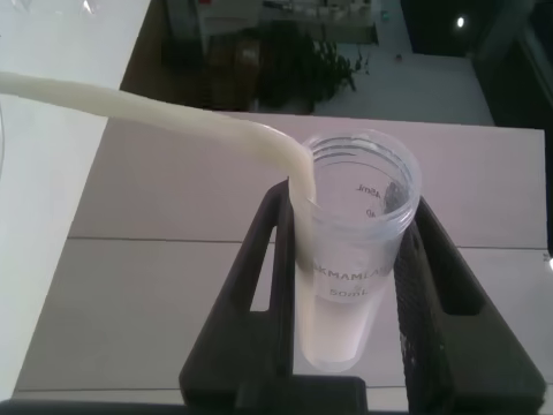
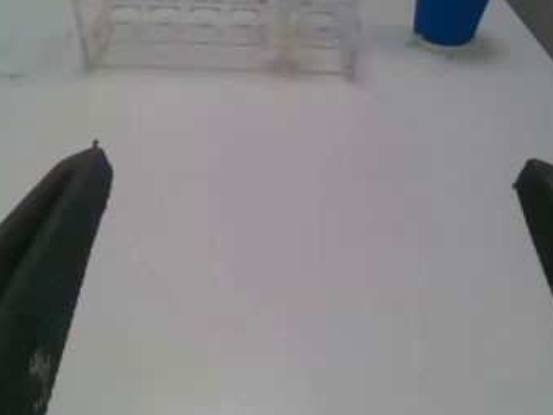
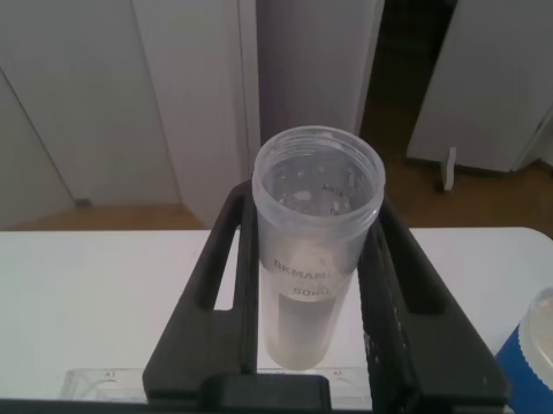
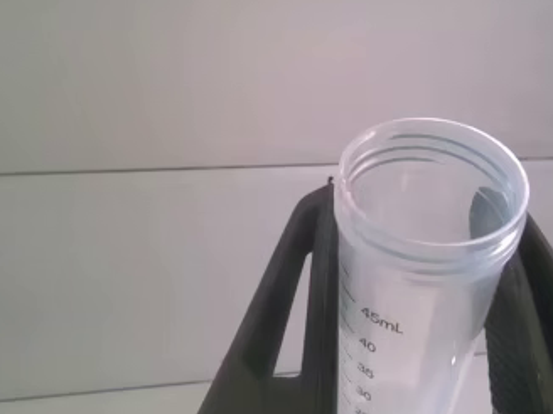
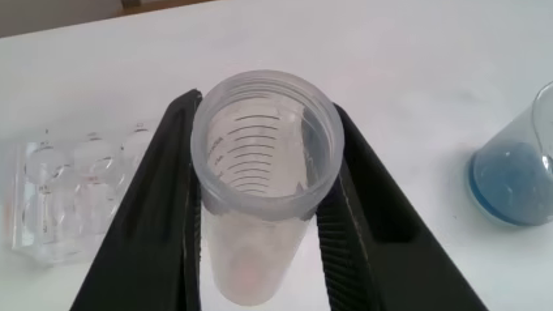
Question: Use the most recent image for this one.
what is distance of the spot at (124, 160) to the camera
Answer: 1.0 ft.

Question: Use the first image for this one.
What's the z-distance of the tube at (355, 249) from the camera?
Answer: 0.3 ft.

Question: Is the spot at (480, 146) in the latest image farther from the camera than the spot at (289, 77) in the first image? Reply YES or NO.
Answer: NO.

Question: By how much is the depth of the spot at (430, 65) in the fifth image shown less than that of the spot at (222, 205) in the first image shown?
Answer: 2.3 ft.

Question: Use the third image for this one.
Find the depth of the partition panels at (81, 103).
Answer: 3.5 ft.

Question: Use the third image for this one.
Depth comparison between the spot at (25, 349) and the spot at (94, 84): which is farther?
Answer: The spot at (94, 84).

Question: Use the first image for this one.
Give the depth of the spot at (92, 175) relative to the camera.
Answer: 3.7 ft.

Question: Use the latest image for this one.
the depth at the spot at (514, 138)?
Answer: 1.0 ft.

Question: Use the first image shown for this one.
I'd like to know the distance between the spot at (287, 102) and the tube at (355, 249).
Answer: 12.8 ft.

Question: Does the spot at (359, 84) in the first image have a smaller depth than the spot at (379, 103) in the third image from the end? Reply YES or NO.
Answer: NO.

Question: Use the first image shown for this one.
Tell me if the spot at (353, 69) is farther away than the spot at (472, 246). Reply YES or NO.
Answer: YES.

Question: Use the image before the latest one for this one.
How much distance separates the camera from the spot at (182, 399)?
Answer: 3.1 ft.

